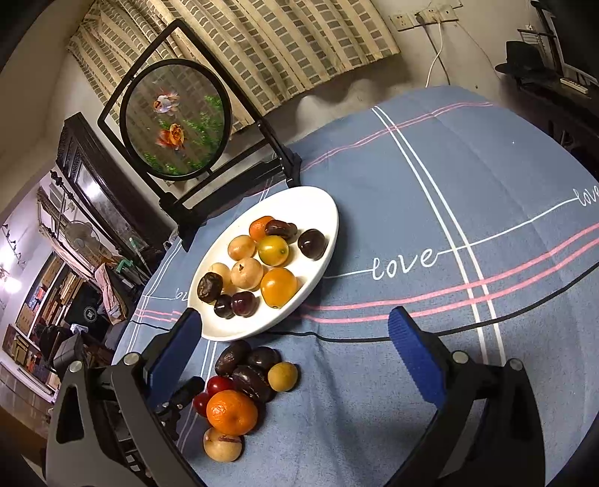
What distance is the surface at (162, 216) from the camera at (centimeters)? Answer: Around 156.5 cm.
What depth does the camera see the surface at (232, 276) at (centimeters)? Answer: Around 29.3 cm.
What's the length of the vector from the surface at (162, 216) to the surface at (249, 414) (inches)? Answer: Around 69.7 in.
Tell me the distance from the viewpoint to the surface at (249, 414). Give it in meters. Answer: Around 0.156 m.
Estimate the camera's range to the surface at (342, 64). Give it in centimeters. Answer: Around 73.1 cm.
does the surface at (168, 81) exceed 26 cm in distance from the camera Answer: Yes.
